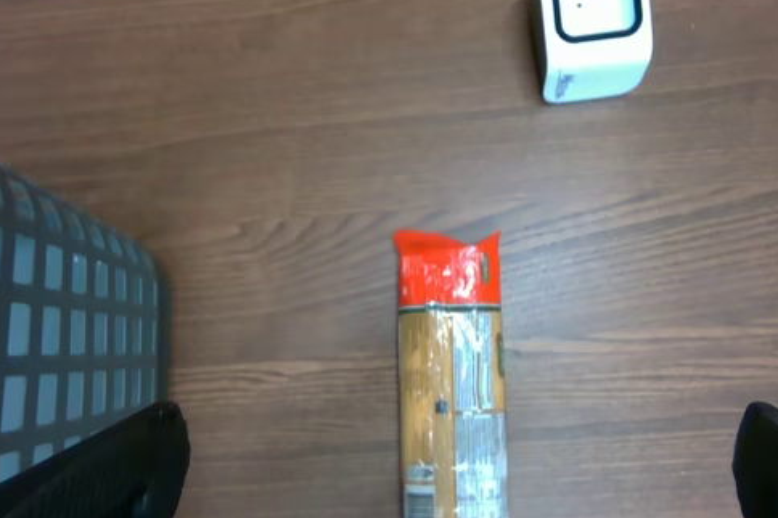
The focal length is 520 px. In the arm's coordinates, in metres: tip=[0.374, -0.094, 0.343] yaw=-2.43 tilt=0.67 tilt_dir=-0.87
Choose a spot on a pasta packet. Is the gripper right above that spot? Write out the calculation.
Pasta packet: pixel (454, 391)
Going straight down, the gripper lands at: (447, 380)
Offset right in the picture ≈ 0.006 m
Offset up in the picture ≈ -0.009 m
Picture right, in the arm's axes = (cos(yaw), sin(yaw)) = (cos(-2.43), sin(-2.43)) = (-0.757, -0.653)
Picture up, in the arm's axes = (-sin(yaw), cos(yaw)) = (0.653, -0.757)
Move = offset right × picture right + offset up × picture up = 0.006 × (-0.757, -0.653) + (-0.009) × (0.653, -0.757) = (-0.010, 0.003) m
New position = tip + move = (0.374, -0.094) + (-0.010, 0.003) = (0.364, -0.091) m
Length of the move = √((-0.010)² + 0.003²) = 0.010 m
Lined up (within 0.02 m)? 0.010 < 0.02, so yes
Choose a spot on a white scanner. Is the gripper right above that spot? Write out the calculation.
White scanner: pixel (593, 24)
Going straight down, the gripper lands at: (447, 380)
Offset right in the picture ≈ 0.118 m
Offset up in the picture ≈ 0.285 m
Picture right, in the arm's axes = (cos(yaw), sin(yaw)) = (cos(-2.43), sin(-2.43)) = (-0.757, -0.653)
Picture up, in the arm's axes = (-sin(yaw), cos(yaw)) = (0.653, -0.757)
Move = offset right × picture right + offset up × picture up = 0.118 × (-0.757, -0.653) + 0.285 × (0.653, -0.757) = (0.097, -0.293) m
New position = tip + move = (0.374, -0.094) + (0.097, -0.293) = (0.471, -0.387) m
Length of the move = √(0.097² + (-0.293)²) = 0.309 m
Lined up (within 0.02 m)? 0.309 ≥ 0.02, so no
